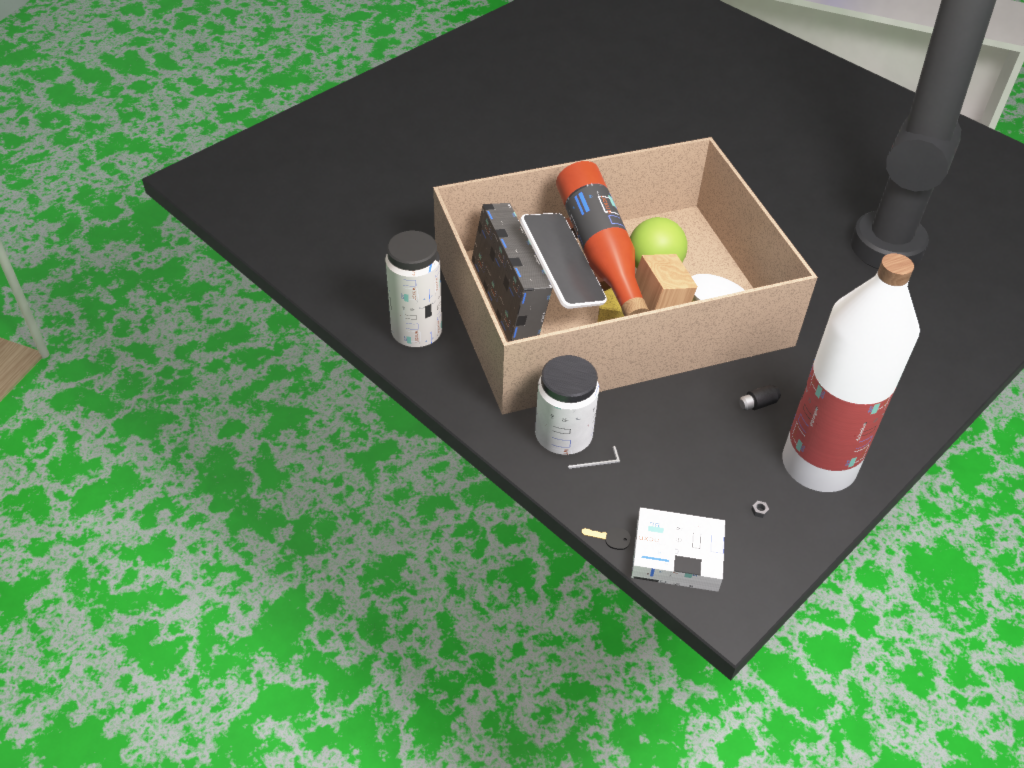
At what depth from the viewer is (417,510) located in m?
2.263

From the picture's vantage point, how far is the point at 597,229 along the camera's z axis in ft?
4.360

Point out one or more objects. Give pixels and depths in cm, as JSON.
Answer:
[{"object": "phone", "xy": [563, 260], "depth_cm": 133.0}, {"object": "plug", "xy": [760, 398], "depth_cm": 129.5}]

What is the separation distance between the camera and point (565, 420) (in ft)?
3.948

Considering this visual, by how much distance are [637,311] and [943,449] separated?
40.5cm

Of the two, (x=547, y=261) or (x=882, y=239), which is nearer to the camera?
(x=547, y=261)

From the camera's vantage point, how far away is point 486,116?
67.40 inches

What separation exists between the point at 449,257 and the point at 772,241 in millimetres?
418

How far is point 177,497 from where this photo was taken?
89.32 inches

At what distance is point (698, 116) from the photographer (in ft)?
5.669

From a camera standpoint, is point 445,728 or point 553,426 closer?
point 553,426

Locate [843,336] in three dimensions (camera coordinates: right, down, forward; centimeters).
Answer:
(33.2, -4.8, 107.0)

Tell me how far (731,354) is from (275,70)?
245.3 cm

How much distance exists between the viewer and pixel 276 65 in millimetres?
3390

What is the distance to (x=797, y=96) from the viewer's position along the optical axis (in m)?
1.774

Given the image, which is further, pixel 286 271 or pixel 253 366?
pixel 253 366

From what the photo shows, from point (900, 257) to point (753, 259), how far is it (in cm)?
40.6

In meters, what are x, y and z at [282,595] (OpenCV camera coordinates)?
(-0.455, 0.419, 2.118)
